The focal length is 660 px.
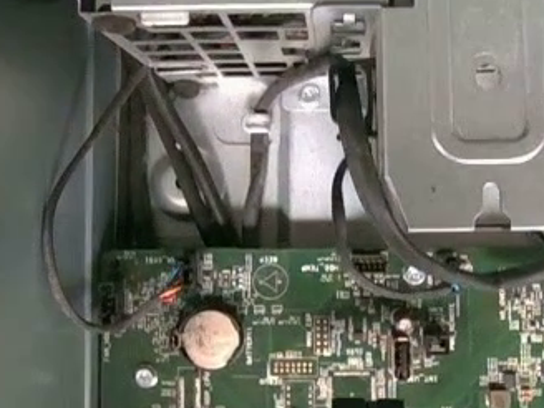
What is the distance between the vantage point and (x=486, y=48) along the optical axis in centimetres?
14.7

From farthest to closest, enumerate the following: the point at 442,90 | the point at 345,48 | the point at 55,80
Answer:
the point at 55,80 → the point at 345,48 → the point at 442,90

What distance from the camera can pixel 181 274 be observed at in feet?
0.720

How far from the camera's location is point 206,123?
25.4 cm

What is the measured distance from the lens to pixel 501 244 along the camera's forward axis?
0.235 metres

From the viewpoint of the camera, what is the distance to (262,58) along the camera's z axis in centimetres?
21.2

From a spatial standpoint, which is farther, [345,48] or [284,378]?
[284,378]

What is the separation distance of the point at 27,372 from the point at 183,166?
88mm

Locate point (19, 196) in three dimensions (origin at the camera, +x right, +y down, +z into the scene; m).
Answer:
(-0.069, -0.002, 0.185)

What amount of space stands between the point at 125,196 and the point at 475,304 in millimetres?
134

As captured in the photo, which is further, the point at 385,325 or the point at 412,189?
the point at 385,325

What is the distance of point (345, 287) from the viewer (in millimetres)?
232

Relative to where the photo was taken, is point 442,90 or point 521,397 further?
point 521,397

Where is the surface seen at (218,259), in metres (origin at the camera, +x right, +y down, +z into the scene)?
(-0.019, 0.019, 0.236)

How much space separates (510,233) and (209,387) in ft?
0.396

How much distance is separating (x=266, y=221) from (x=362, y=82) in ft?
0.295

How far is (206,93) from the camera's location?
254 millimetres

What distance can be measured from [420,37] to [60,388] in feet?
0.504

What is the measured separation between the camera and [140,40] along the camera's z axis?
0.620 ft

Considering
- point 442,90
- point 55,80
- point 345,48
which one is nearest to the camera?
point 442,90

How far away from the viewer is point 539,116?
146 mm

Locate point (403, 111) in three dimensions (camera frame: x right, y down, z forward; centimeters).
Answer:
(3.0, -2.1, 14.9)

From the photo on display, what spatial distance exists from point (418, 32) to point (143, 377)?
0.155m
